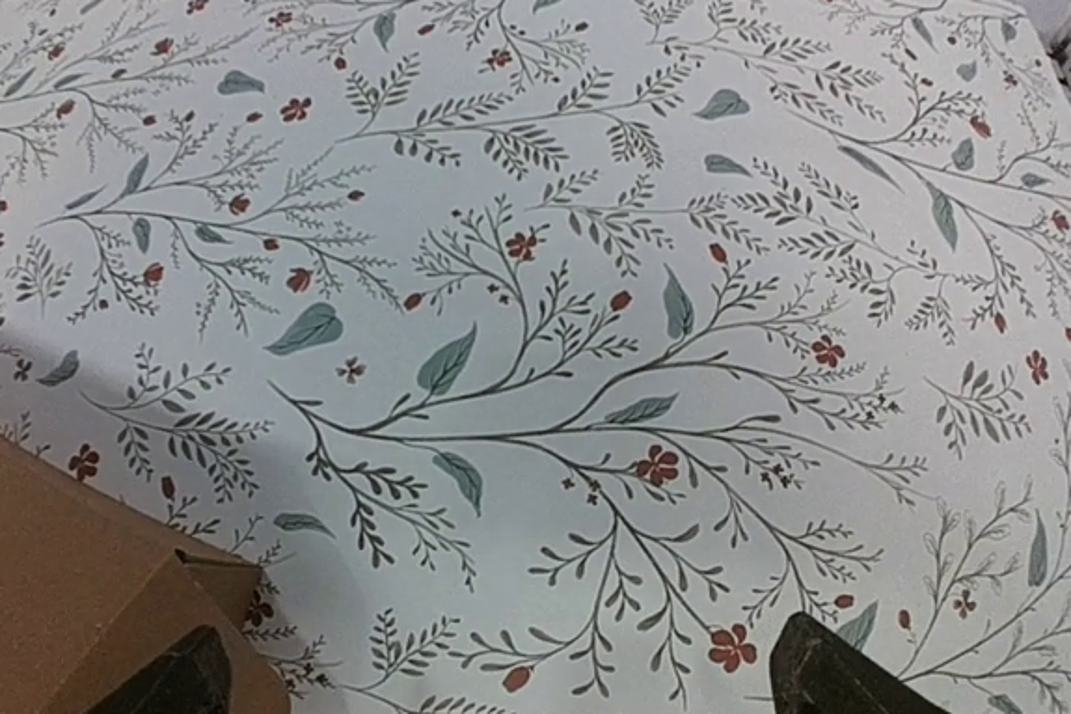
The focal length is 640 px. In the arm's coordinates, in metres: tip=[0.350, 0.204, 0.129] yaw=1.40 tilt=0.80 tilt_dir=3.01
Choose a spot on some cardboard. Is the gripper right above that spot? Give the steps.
Cardboard: pixel (40, 591)
Going straight down, the gripper lands at: (514, 614)
Error right in the picture: about -0.128 m
Error up in the picture: about 0.001 m
Picture right, in the arm's axes = (cos(yaw), sin(yaw)) = (cos(1.40), sin(1.40)) = (0.170, 0.985)
Picture up, in the arm's axes = (-sin(yaw), cos(yaw)) = (-0.985, 0.170)
Move = error right * picture right + error up * picture up = -0.128 * (0.170, 0.985) + 0.001 * (-0.985, 0.170) = (-0.023, -0.126) m
Goal = tip + move = (0.350, 0.204) + (-0.023, -0.126) = (0.327, 0.078) m
Distance to move = sqrt((-0.023)^2 + (-0.126)^2) = 0.128 m
Lined up (within 0.02 m)? 0.128 >= 0.02, so no
